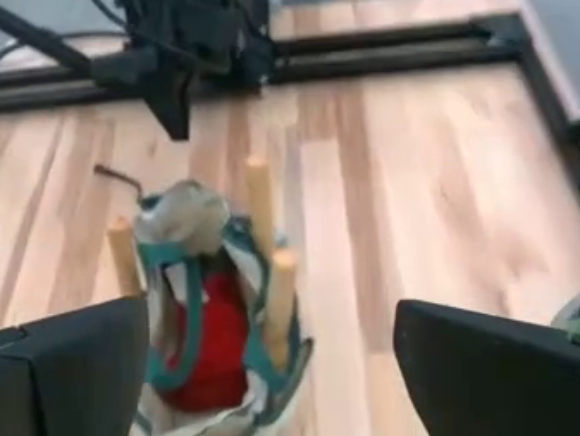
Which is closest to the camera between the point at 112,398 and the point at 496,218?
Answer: point at 112,398
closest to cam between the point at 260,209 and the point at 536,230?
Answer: point at 260,209
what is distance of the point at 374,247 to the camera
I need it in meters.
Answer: 0.571
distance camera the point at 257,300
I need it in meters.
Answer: 0.381
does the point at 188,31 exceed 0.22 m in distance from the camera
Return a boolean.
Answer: true
